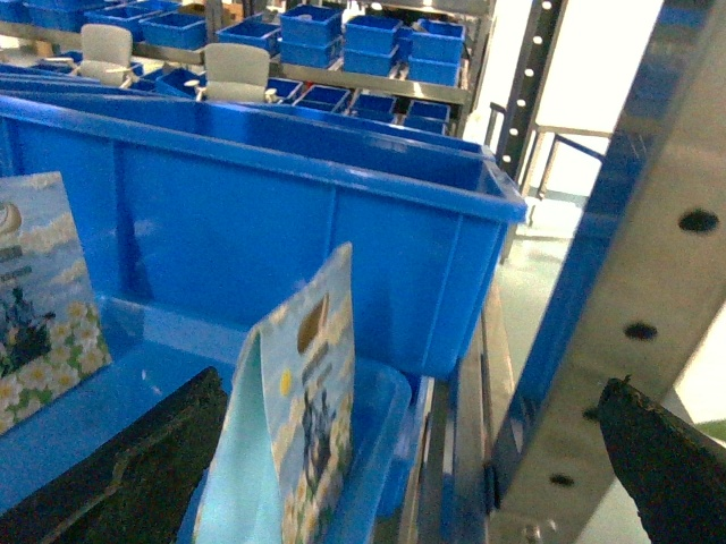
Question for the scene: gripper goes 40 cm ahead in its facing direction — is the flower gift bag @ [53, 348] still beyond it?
No
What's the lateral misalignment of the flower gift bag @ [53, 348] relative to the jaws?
Left 0.242 m
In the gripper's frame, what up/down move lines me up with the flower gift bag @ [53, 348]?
Down 0.135 m
